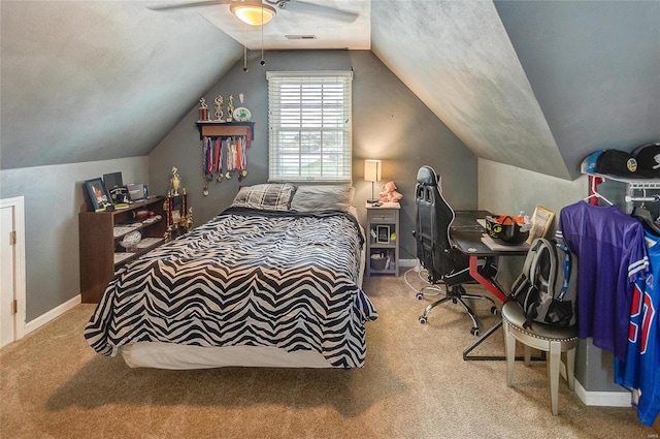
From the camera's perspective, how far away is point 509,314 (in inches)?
97.5

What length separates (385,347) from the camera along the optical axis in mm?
3059

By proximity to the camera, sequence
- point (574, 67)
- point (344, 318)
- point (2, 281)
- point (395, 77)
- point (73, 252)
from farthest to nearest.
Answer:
point (395, 77), point (73, 252), point (2, 281), point (344, 318), point (574, 67)

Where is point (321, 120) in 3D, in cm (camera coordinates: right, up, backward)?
(-10, 113, -502)

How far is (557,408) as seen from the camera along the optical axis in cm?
227

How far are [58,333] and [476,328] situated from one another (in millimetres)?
3126

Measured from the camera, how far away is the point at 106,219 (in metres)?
3.94

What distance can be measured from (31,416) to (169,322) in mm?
788

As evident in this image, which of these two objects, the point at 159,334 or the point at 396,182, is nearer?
the point at 159,334

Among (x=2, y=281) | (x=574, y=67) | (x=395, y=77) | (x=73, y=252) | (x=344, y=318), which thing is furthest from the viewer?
(x=395, y=77)

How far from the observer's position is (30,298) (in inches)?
133

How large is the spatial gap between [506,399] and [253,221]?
2528 millimetres

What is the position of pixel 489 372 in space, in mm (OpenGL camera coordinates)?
(982, -941, -2719)

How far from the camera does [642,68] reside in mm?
1959

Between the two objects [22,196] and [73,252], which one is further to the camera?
[73,252]

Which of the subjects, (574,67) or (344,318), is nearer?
(574,67)

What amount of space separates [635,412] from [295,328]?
182 cm

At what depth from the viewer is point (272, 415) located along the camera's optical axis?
229 centimetres

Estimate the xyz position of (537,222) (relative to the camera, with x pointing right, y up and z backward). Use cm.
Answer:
(140, -2, -298)

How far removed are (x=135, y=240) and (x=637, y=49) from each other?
13.5 ft

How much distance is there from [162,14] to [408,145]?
9.34 ft

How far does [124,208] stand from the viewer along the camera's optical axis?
420 centimetres

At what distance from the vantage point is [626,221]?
2.04 m
